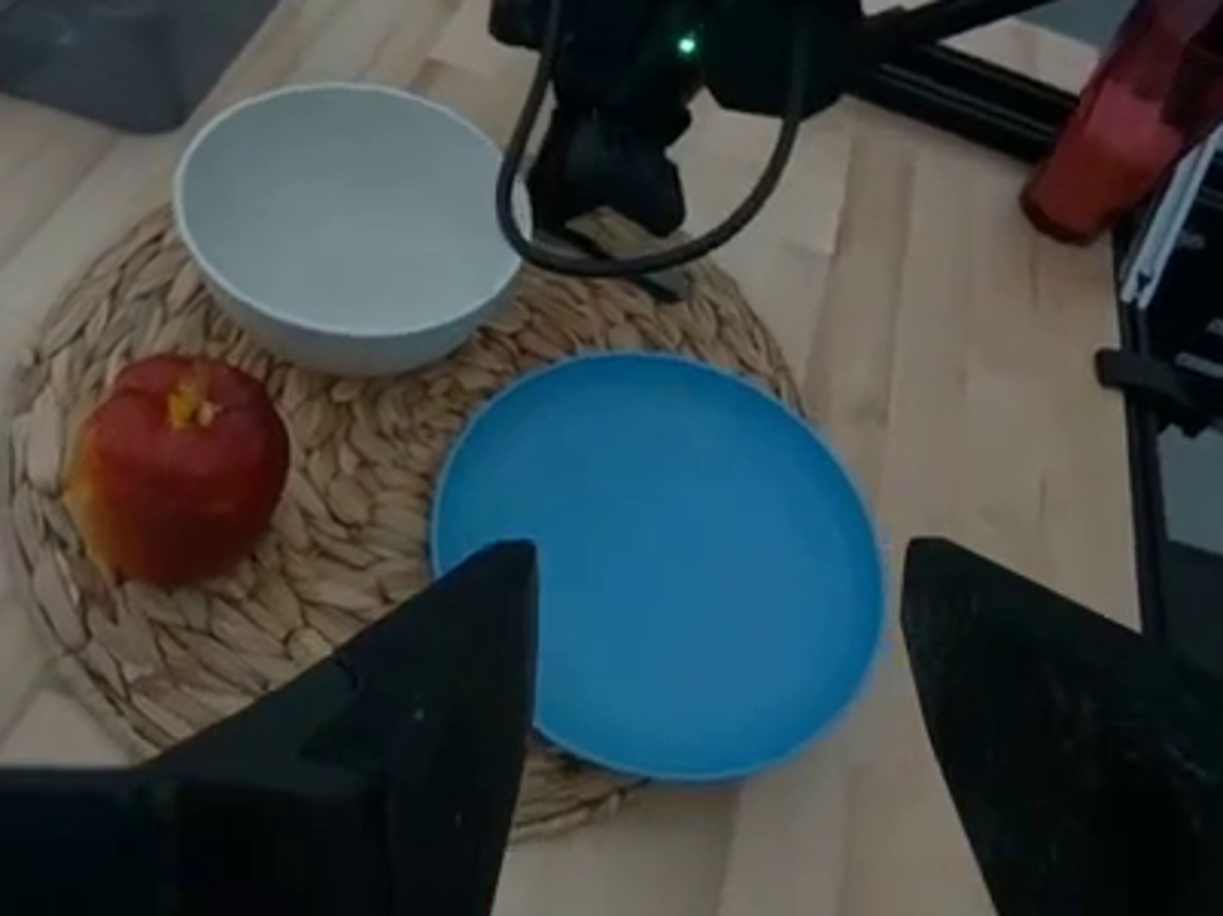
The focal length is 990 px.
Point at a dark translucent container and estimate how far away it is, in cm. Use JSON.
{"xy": [144, 16], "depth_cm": 47.4}
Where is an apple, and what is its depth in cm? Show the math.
Position in the image: (177, 473)
Edge pixels: (150, 582), (205, 361)
Apparent span = √((205 − 150)² + (582 − 361)²) = 228 px
Physical span ≈ 8.4 cm
Depth = focal length × physical span / apparent span = 990 × 8.4 / 228 = 36.5 cm
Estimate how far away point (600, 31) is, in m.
0.423
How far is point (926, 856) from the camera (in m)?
0.421
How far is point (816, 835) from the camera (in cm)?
41.4
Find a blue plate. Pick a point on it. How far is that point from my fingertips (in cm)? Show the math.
Where the fingertips would meet: at (739, 592), depth ≈ 11.0 cm
Blue plate: at (631, 461), depth ≈ 46.4 cm
Forward = object depth − fingertip depth = 46.4 − 11.0 = 35.4 cm
Right of the fingertips ≈ -1.8 cm
Down from the fingertips ≈ 0.0 cm
Distance = √(forward² + right² + down²) = √(35.4² + (-1.8)² + 0.0²) = 35.4 cm
